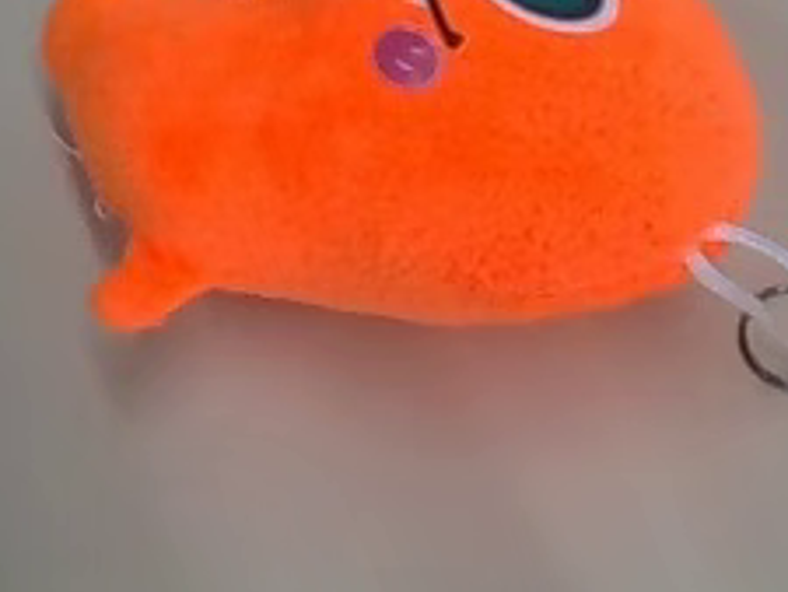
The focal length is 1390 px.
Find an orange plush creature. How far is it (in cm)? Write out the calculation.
Location: (471, 106)
Endpoints: (54, 77), (740, 64)
Span in the image = √((740 - 54)² + (77 - 64)²) = 686 px
Physical span ≈ 10.0 cm
Depth = focal length · physical span / span in the image = 1390 · 10.0 / 686 = 20.3 cm
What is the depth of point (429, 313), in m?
0.20
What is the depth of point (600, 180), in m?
0.18
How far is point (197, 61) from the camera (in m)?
0.20
